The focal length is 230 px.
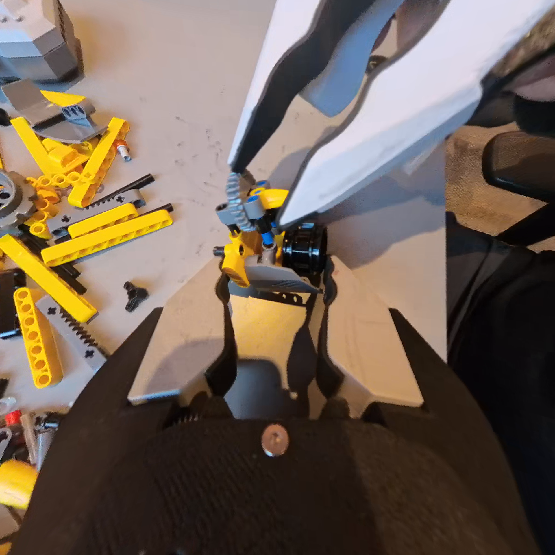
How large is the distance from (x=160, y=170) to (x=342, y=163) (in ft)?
0.470

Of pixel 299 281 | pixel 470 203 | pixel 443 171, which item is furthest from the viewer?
pixel 470 203

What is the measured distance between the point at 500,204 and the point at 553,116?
127.6 centimetres

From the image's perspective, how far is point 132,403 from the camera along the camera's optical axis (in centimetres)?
6.1

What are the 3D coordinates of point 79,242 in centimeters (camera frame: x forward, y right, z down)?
(13.5, -11.5, -2.0)

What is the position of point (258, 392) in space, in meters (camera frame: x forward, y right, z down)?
(0.135, -0.011, 0.067)

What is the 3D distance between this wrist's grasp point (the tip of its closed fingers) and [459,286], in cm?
23.9

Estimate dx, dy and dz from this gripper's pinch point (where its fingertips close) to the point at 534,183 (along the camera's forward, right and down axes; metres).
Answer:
(0.101, 0.281, -0.088)

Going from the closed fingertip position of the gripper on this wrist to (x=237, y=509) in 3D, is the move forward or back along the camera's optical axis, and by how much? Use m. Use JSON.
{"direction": "back", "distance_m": 0.111}

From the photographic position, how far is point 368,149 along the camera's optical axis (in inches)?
2.76

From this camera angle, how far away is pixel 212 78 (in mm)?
191

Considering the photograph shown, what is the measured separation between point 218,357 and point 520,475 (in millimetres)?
263

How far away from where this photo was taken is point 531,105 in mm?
129

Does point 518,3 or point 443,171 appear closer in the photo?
point 518,3

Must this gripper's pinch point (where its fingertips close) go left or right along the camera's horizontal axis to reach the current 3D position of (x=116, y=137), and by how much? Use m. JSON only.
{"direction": "left", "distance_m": 0.110}

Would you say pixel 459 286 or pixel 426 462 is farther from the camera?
pixel 459 286

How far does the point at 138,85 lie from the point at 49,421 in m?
0.230

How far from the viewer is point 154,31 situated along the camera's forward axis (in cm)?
19.7

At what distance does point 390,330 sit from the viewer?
81 millimetres

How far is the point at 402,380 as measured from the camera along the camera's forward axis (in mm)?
66

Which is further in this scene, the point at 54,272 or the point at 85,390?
the point at 54,272

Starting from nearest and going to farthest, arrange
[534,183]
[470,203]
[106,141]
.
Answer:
[106,141], [534,183], [470,203]

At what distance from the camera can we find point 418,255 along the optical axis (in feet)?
0.559

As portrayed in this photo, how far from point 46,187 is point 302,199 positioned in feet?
0.531

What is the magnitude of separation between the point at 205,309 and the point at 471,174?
144.4 cm

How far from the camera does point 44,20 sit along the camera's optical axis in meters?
0.146

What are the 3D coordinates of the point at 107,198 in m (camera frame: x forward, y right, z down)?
(0.151, -0.110, -0.051)
